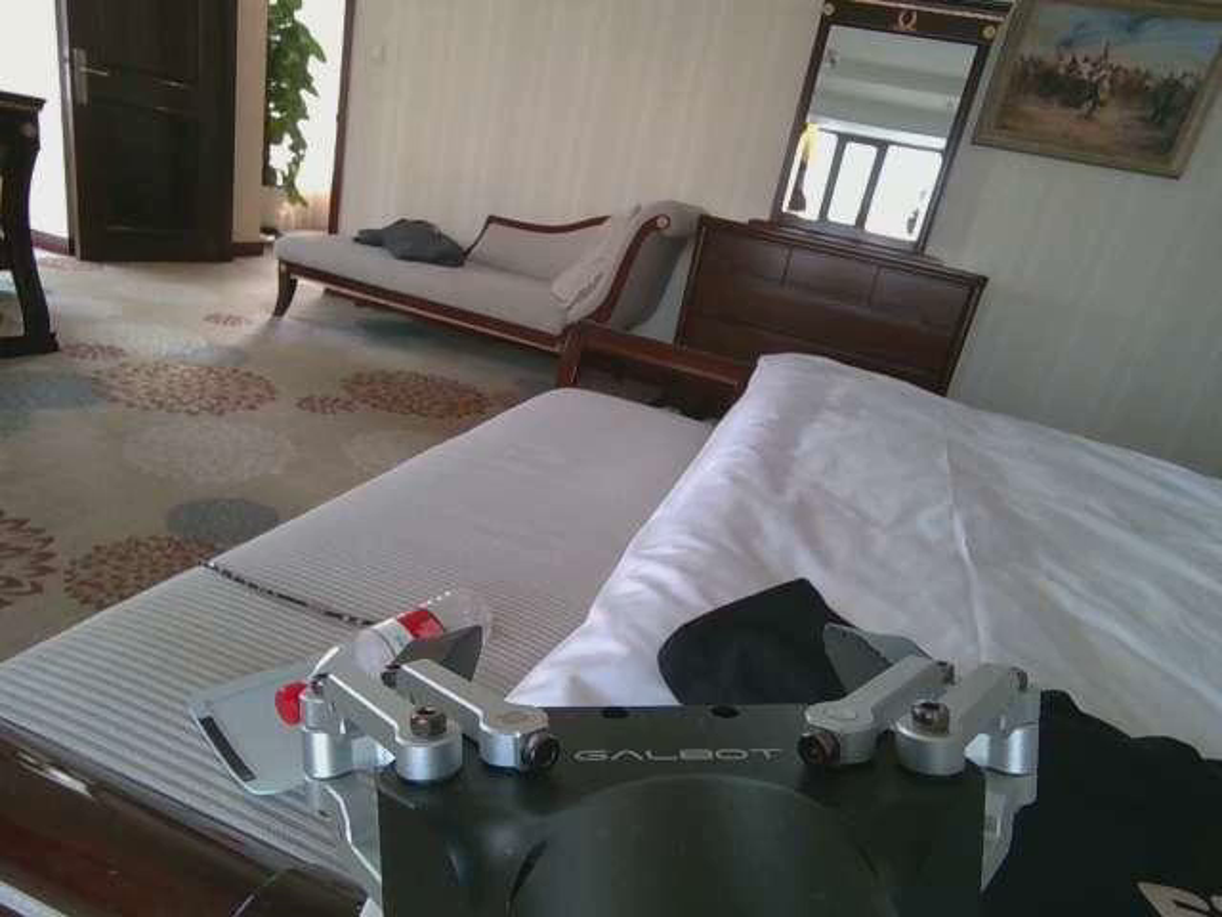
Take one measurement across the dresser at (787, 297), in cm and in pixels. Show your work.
Actual span: about 113.8 cm
Endpoints: (688, 277), (964, 334)
Span in the image = sqrt((964 - 688)^2 + (334 - 277)^2) = 282 px
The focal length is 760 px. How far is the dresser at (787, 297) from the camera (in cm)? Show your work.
Depth = focal length * actual span / span in the image = 760 * 113.8 / 282 = 306.7 cm
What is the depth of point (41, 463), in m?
1.828
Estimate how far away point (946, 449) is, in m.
1.185
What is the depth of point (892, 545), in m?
0.793
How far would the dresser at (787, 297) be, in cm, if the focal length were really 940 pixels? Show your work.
Depth = focal length * actual span / span in the image = 940 * 113.8 / 282 = 379.3 cm
